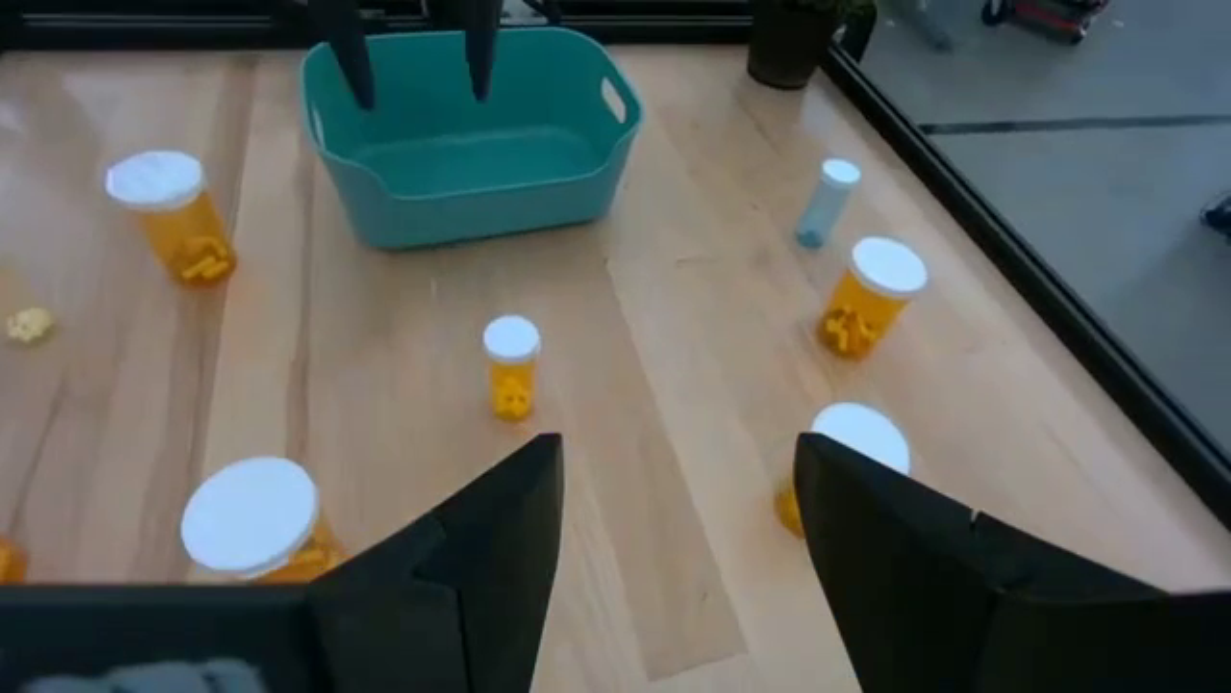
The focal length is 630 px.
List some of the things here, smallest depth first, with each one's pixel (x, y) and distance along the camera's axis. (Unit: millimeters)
orange pill bottle: [252, 518], 227 mm
orange pill bottle: [512, 345], 299 mm
orange pill bottle: [168, 193], 326 mm
yellow popcorn piece: [29, 326], 337 mm
orange pill bottle: [881, 276], 355 mm
light blue vial: [837, 178], 420 mm
teal plastic basket: [549, 145], 496 mm
black plant pot: [787, 43], 564 mm

